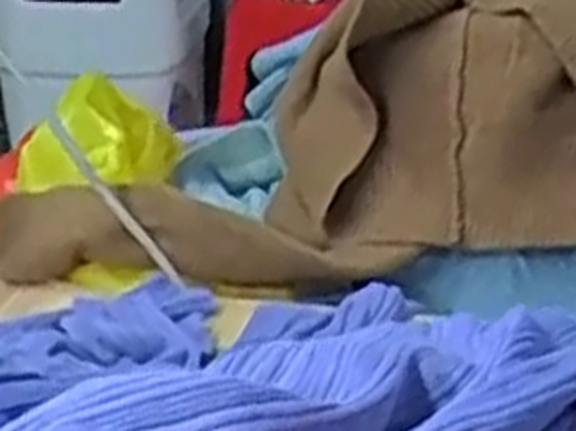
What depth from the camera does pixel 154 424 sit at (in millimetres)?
345

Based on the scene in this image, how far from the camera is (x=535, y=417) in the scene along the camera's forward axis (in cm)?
36.9

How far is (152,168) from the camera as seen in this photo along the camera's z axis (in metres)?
1.160

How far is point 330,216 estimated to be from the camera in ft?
3.046

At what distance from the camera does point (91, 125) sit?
3.437 feet

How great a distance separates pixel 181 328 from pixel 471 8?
313 mm

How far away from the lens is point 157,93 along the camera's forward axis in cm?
243.0

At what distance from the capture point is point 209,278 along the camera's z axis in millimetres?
924

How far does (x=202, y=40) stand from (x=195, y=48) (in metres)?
0.034

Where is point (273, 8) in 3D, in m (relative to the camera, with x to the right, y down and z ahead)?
(-0.023, -0.343, 2.228)

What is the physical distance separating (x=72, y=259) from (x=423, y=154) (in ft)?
0.835

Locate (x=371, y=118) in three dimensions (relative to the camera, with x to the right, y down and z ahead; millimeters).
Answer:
(59, -68, 932)

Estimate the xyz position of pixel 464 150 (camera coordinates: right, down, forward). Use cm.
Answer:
(12.2, -4.5, 91.8)

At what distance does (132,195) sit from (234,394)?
58.0 cm

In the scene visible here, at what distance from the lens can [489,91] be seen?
91.1cm

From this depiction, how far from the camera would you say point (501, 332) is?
42.0cm

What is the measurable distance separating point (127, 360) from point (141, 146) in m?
0.388

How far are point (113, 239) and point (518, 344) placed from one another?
539 mm
